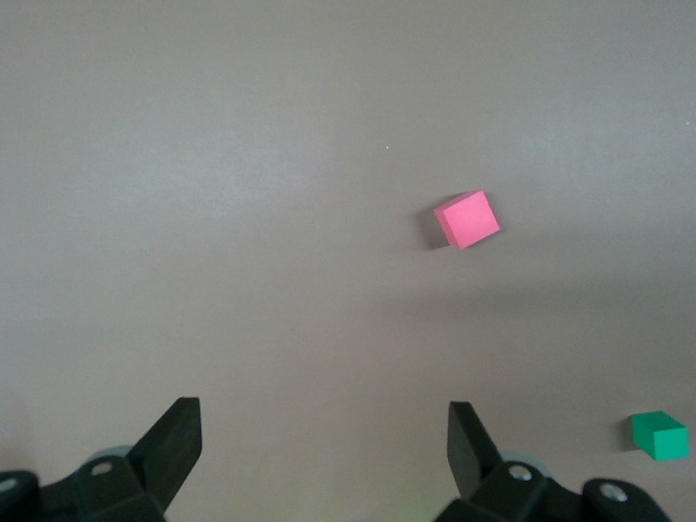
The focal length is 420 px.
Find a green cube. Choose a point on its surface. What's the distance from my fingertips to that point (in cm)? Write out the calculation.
Where the fingertips would meet: pixel (324, 425), depth ≈ 16.4 cm
Green cube: pixel (659, 435), depth ≈ 62.7 cm
Forward = object depth - fingertip depth = 62.7 - 16.4 = 46.3 cm
Right of the fingertips ≈ 47.3 cm
Down from the fingertips ≈ 19.3 cm
Total distance = √(forward² + right² + down²) = √(46.3² + 47.3² + 19.3²) = 68.9 cm
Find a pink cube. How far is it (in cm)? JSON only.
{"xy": [468, 219], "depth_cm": 56.5}
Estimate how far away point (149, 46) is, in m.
0.59
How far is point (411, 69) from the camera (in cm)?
59.2
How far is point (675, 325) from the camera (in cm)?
65.0
